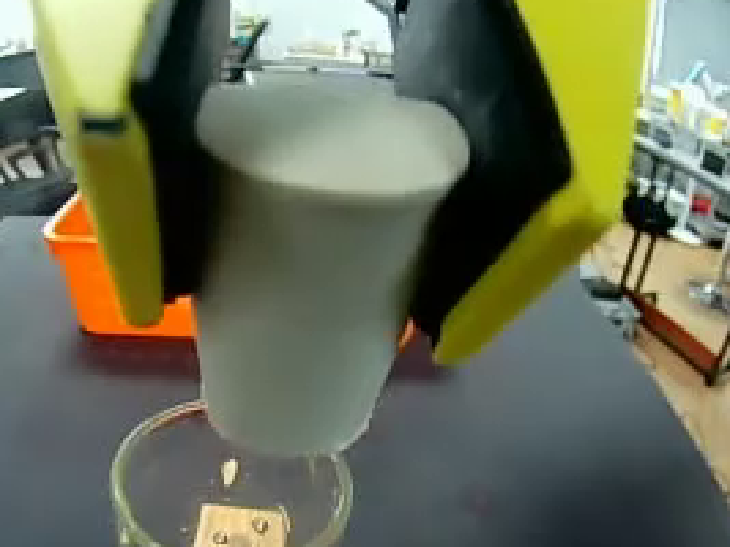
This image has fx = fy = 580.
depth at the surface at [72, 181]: 157.2 cm.
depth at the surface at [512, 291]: 7.9 cm.
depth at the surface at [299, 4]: 468.5 cm.
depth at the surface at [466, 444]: 37.4 cm.
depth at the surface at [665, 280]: 299.5 cm.
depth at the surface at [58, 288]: 47.9 cm.
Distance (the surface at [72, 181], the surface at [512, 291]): 175.5 cm.
